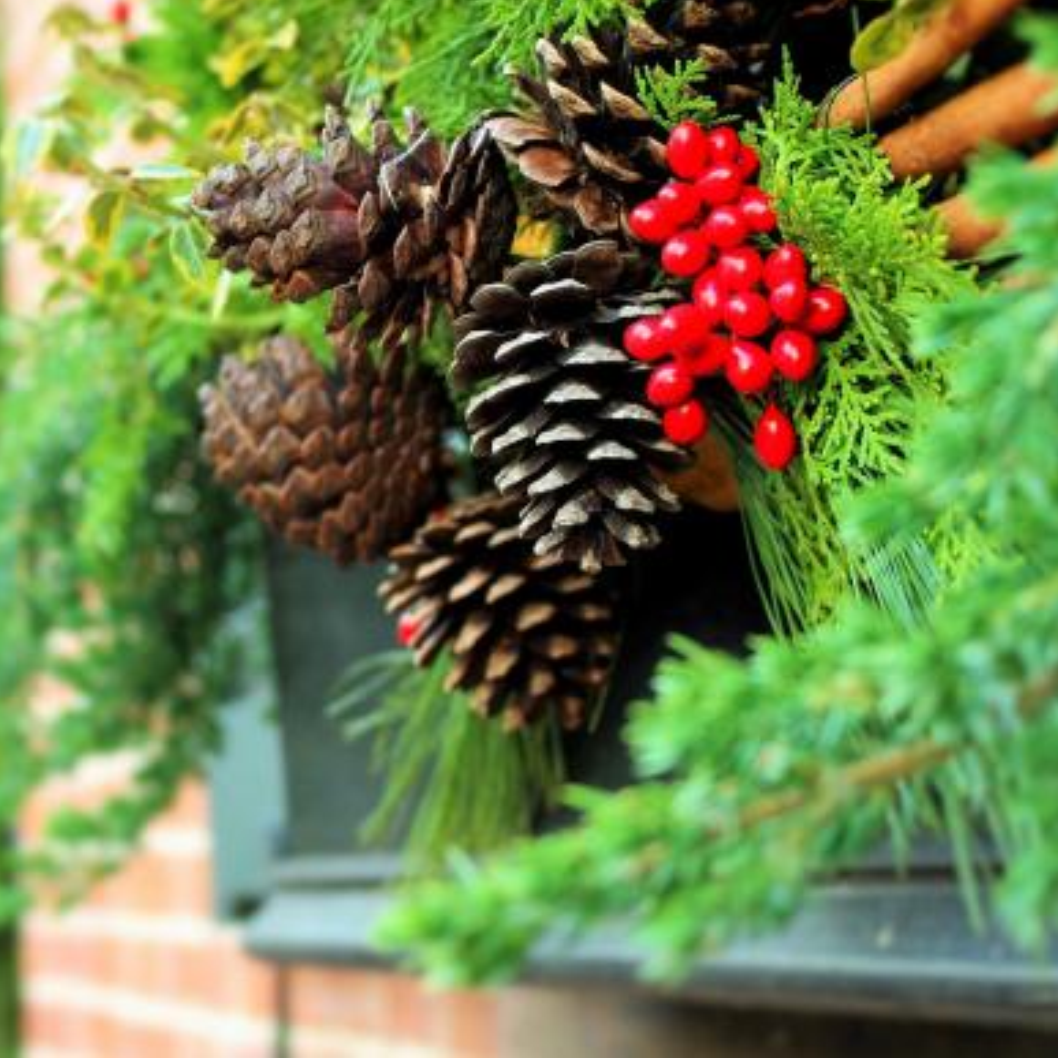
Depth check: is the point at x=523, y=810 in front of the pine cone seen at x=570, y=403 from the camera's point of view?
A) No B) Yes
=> A
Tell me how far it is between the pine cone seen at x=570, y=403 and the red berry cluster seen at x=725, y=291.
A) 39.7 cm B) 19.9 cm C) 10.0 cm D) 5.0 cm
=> D
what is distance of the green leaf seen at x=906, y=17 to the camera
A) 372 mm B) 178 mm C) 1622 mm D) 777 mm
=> D
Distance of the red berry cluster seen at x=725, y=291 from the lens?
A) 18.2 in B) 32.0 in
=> B
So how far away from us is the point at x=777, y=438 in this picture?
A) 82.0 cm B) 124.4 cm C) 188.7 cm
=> A
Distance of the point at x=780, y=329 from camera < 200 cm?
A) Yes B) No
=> A
